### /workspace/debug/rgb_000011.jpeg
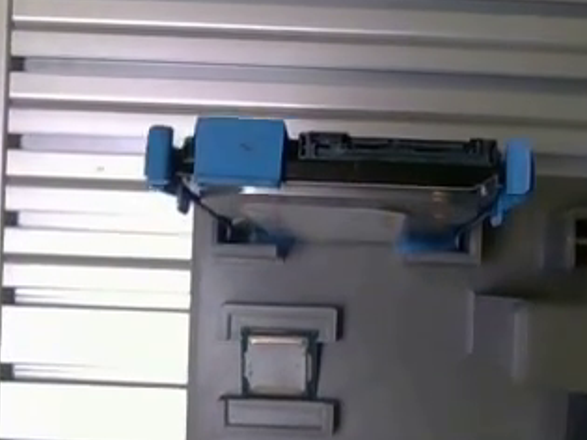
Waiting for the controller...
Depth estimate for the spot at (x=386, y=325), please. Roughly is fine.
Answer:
Depth: 36 centimeters.
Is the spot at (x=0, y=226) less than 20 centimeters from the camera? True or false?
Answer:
false
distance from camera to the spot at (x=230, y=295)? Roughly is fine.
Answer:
It's 37 centimeters away.
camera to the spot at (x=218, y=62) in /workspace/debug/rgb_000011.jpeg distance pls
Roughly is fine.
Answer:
Somewhere near 39 centimeters.
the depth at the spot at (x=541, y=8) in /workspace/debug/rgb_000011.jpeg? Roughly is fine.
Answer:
Its depth is about 38 centimeters.
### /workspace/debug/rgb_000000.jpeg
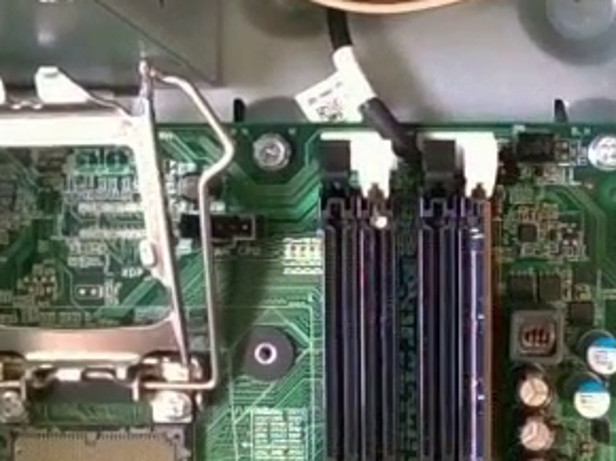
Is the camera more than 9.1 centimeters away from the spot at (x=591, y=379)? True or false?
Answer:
true
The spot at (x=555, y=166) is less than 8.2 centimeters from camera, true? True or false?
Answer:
false
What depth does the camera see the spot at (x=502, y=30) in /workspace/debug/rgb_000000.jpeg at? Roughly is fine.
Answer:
It's about 19 centimeters away.
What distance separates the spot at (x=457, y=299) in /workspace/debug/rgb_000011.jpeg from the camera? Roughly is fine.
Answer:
Close to 36 centimeters.
